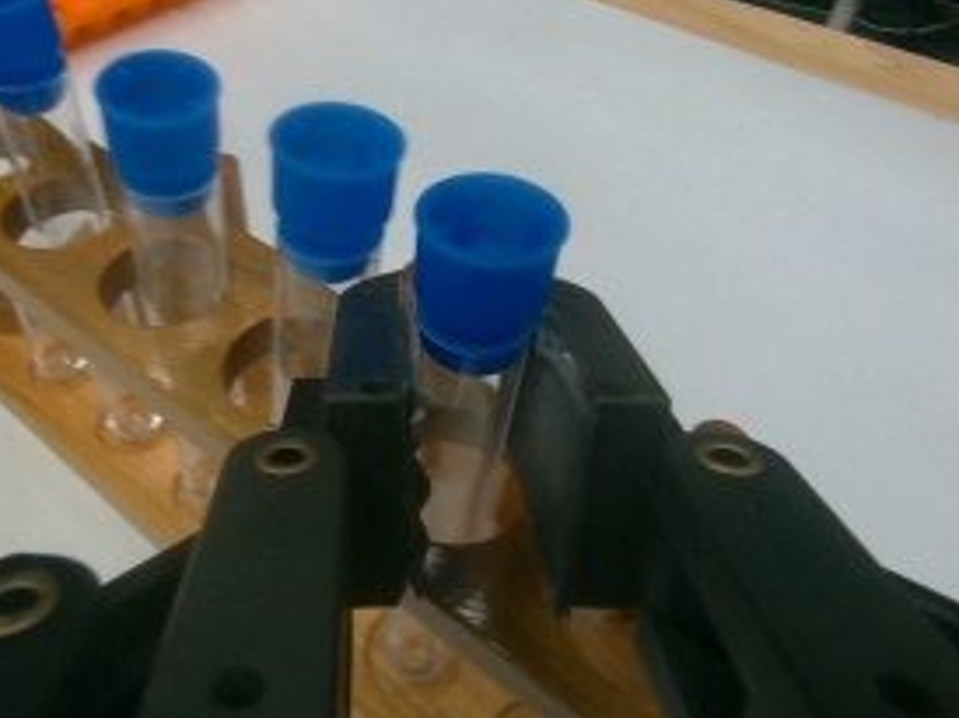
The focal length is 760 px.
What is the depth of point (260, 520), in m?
0.062
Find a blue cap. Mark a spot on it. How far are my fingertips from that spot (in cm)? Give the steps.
Where the fingertips would meet: pixel (447, 344), depth ≈ 11.2 cm
Blue cap: pixel (488, 218), depth ≈ 7.5 cm
Ahead = object depth − fingertip depth = 7.5 − 11.2 = -3.7 cm
Right of the fingertips ≈ 0.1 cm
Down from the fingertips ≈ -1.5 cm
Total distance = √(ahead² + right² + down²) = √((-3.7)² + 0.1² + (-1.5)²) = 4.0 cm
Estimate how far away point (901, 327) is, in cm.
24.0
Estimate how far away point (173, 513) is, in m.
0.178
